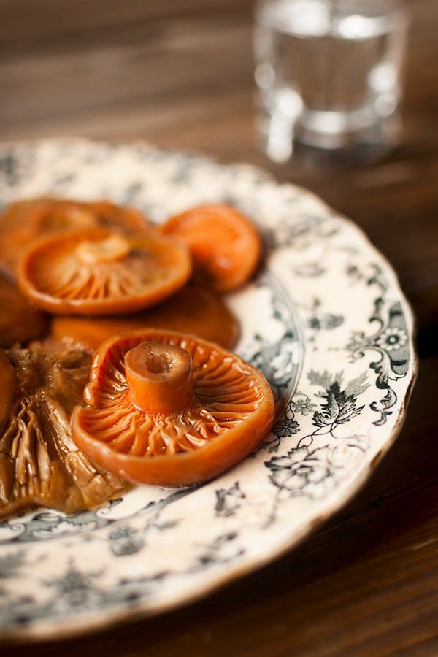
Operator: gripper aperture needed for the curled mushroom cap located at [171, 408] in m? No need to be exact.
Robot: 0.06 metres.
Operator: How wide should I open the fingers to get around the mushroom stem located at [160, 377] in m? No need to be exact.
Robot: 0.02 metres.
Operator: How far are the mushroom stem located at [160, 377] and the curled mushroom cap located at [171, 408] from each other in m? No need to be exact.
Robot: 0.01 metres.
